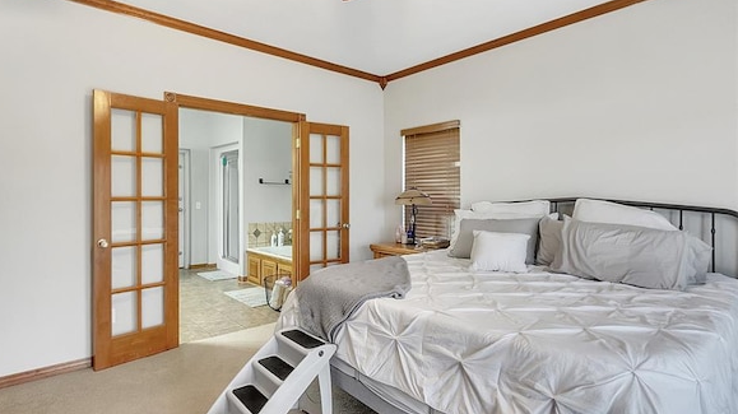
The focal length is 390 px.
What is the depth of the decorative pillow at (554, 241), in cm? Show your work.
Edges: (554, 218), (543, 265)
True size ≈ 35.7 cm
Size in the image = √((554 − 543)² + (265 − 218)²) = 48 px
Depth = focal length × true size / size in the image = 390 × 35.7 / 48 = 290.1 cm
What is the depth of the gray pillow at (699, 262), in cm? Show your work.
Edges: (697, 237), (699, 284)
True size ≈ 27.7 cm
Size in the image = √((699 − 697)² + (284 − 237)²) = 47 px
Depth = focal length × true size / size in the image = 390 × 27.7 / 47 = 229.9 cm
